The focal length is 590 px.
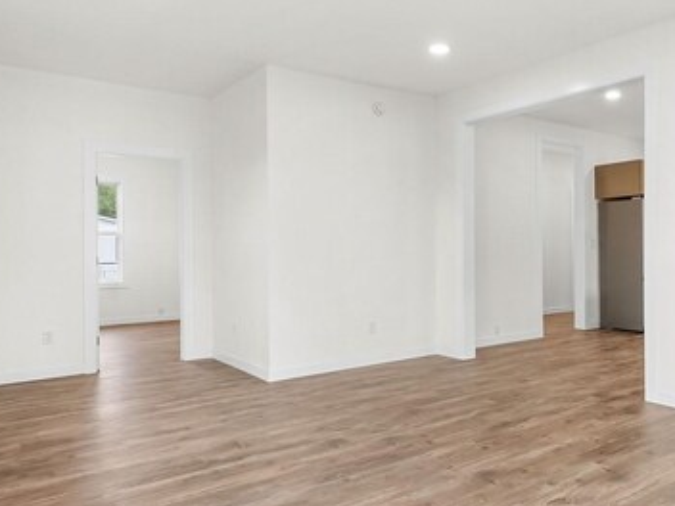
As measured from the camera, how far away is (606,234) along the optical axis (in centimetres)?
737

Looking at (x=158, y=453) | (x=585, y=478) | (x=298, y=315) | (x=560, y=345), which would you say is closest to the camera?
(x=585, y=478)

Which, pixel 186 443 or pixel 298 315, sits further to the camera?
pixel 298 315

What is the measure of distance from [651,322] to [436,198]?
8.69ft

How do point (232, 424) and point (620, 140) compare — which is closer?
point (232, 424)

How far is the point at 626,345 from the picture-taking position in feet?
19.7

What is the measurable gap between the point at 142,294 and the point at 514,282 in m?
5.76

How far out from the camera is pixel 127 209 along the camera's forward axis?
9.49m

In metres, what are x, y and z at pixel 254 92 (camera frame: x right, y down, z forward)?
(-0.69, -1.40, 5.31)

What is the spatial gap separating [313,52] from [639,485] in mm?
3751

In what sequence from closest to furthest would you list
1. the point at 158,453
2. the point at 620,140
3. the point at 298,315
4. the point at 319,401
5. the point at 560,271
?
the point at 158,453 < the point at 319,401 < the point at 298,315 < the point at 620,140 < the point at 560,271

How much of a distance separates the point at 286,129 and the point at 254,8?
1363mm

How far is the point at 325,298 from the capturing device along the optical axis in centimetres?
533

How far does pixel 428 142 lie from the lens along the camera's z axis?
595 centimetres

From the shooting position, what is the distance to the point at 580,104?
611cm

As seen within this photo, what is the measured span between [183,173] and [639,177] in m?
5.37

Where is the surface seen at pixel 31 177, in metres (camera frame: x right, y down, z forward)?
(-2.55, -0.65, 5.50)

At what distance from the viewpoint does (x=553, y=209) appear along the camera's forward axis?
944 centimetres

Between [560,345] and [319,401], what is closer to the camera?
[319,401]

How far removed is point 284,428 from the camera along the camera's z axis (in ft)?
12.1

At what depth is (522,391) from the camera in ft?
14.1

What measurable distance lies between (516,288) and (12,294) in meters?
4.93

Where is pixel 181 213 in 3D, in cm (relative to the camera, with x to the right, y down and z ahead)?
(-152, -40, 625)
